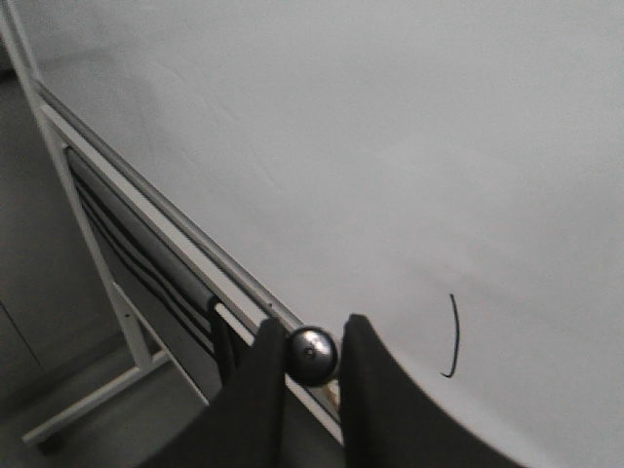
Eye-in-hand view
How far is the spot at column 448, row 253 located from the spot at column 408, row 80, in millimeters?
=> I'd say 76 millimeters.
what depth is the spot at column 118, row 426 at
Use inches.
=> Depth: 47.3 inches.
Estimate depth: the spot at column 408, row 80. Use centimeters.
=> The spot at column 408, row 80 sits about 18.7 centimeters away.
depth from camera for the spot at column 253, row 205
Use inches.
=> Depth: 13.0 inches.
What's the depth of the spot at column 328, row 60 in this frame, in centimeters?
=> Close to 21.5 centimeters.
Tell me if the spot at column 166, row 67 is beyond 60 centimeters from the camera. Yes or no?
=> No
